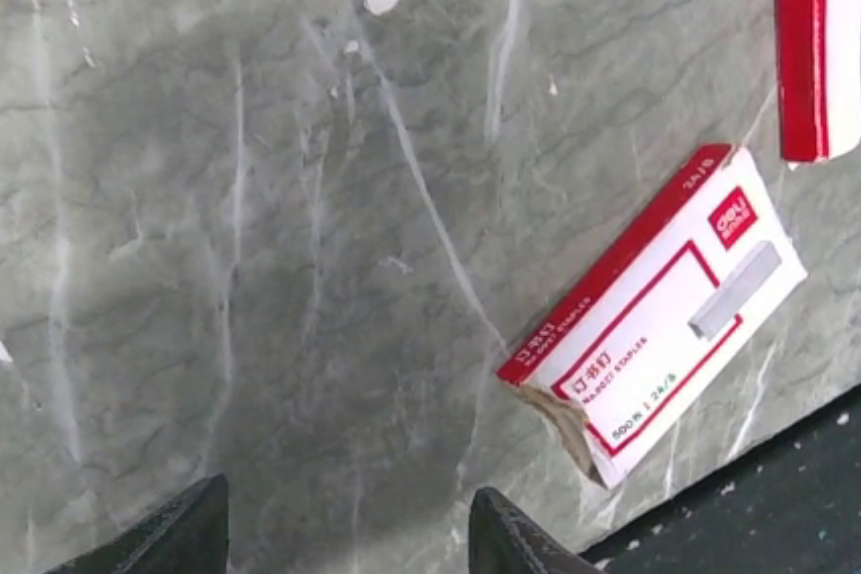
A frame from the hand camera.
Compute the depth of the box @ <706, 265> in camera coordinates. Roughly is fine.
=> About 167 mm.
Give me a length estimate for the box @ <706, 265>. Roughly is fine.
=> About 66 mm.
